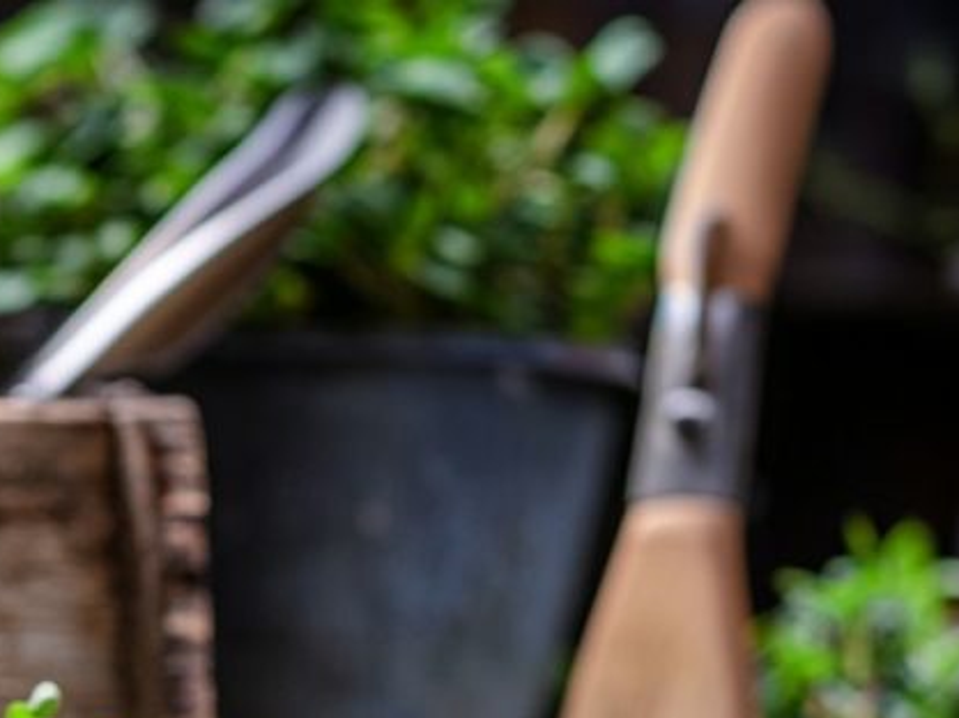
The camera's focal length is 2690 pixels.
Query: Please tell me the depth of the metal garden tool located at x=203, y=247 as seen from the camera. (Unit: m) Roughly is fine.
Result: around 0.67 metres
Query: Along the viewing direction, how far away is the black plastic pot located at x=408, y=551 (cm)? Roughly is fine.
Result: around 77 centimetres
